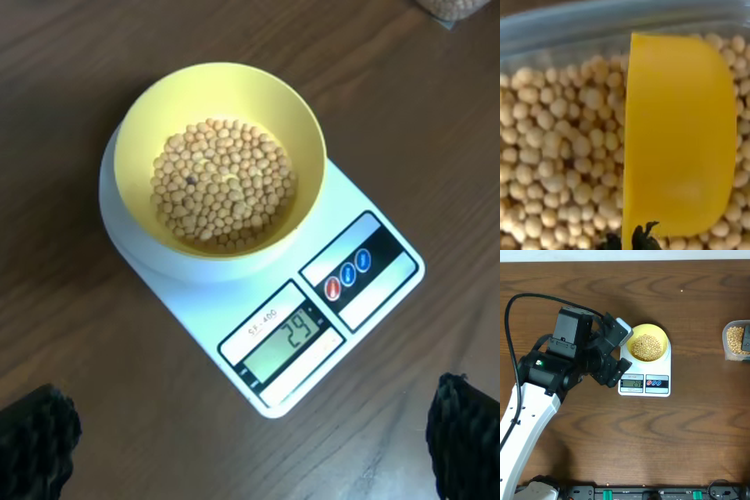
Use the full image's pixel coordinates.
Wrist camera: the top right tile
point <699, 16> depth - 13 centimeters
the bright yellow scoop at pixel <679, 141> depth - 11 centimeters
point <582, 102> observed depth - 15 centimeters
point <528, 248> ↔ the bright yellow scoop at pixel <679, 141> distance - 7 centimeters
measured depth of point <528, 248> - 14 centimeters
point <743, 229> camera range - 15 centimeters
